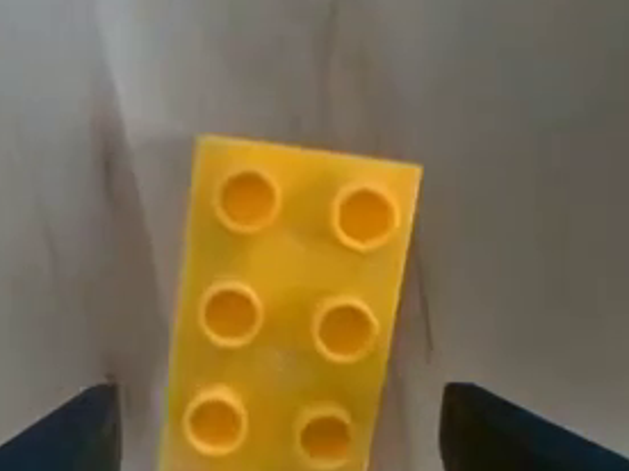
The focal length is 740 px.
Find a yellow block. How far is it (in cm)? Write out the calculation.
Pixel: (299, 228)
Edges: (174, 342), (384, 373)
Size in the image = √((384 − 174)² + (373 − 342)²) = 212 px
Actual size ≈ 3.0 cm
Distance = focal length × actual size / size in the image = 740 × 3.0 / 212 = 10.5 cm
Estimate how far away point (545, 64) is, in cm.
11.9
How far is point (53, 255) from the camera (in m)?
0.125
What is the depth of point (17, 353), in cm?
12.8
